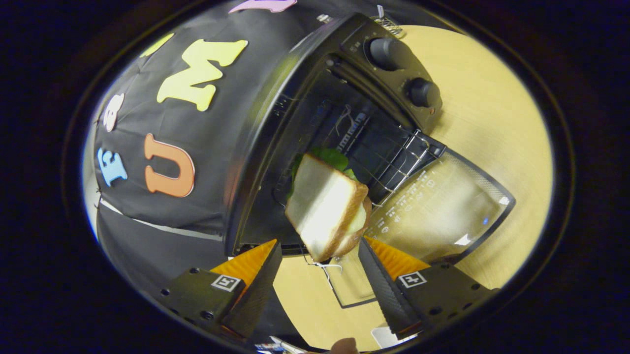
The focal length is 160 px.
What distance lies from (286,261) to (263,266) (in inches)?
12.10

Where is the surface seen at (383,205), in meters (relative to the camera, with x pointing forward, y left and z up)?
(0.195, -0.084, -0.040)

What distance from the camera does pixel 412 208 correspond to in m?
0.160

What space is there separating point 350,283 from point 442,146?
0.245 m

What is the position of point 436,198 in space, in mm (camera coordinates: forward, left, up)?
(138, -129, -25)

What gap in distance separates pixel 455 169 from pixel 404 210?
8.5 cm

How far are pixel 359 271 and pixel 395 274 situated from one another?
5.29 inches

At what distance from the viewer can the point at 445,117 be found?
0.144 m

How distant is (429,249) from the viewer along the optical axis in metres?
0.120

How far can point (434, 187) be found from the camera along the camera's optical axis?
0.474ft

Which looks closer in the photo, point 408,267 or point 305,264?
point 408,267

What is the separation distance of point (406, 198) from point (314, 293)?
27.4 centimetres

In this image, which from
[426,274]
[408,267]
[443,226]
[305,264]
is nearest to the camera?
[426,274]

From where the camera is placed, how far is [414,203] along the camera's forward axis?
0.160m

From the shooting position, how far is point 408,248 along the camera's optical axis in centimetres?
14.2

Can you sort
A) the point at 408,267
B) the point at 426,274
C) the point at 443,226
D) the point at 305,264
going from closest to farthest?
the point at 426,274, the point at 408,267, the point at 443,226, the point at 305,264

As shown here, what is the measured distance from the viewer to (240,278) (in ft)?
0.238

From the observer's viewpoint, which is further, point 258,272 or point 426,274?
point 258,272

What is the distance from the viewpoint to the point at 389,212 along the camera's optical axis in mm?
184

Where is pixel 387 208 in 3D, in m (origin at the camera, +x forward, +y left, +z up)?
(0.189, -0.087, -0.043)

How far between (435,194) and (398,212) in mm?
53

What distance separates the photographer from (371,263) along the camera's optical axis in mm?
104
